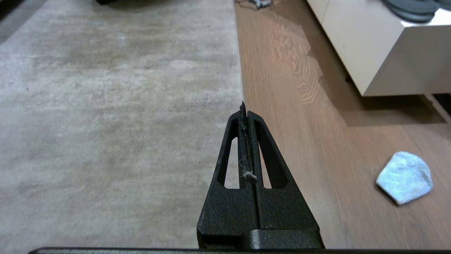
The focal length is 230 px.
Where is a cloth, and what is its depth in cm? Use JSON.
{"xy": [405, 177], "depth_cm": 75.5}
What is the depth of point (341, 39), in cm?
102.4
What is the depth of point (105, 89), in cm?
109.2
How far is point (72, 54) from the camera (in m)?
1.265
